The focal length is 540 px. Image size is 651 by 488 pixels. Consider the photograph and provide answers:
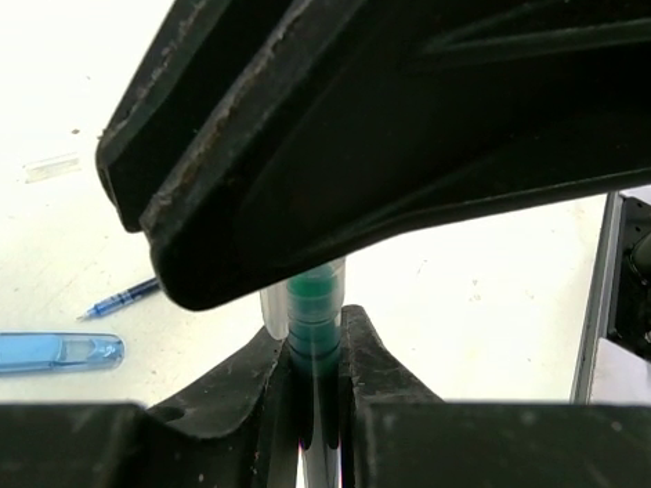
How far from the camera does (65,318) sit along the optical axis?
0.38m

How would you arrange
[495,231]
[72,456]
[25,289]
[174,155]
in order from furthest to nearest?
[495,231]
[25,289]
[174,155]
[72,456]

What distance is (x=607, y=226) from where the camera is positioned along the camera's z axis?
560 millimetres

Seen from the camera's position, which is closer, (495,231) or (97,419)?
(97,419)

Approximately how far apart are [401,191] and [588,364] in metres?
0.45

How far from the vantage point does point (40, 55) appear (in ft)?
1.74

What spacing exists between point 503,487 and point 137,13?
0.66 m

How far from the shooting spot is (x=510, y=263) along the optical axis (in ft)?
1.66

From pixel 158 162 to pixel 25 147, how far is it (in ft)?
1.51

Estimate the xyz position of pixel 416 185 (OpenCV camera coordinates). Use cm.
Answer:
(1.2, -0.7, 7.0)

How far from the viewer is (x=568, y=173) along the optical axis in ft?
0.25

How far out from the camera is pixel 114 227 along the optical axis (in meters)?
0.44

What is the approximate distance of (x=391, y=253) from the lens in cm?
48.1

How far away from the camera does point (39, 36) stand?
54.5 cm

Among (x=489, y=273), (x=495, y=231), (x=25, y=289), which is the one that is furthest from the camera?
(x=495, y=231)

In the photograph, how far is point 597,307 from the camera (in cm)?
49.2

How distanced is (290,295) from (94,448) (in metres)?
0.06

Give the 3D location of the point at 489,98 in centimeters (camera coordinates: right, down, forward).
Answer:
(2.0, -1.8, 6.6)

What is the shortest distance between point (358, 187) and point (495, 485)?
4.0 centimetres

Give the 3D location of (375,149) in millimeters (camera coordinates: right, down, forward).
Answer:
(6, -11, 61)

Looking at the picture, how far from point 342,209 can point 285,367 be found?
4.6cm

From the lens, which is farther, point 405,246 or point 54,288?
point 405,246

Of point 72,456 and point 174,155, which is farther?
point 174,155
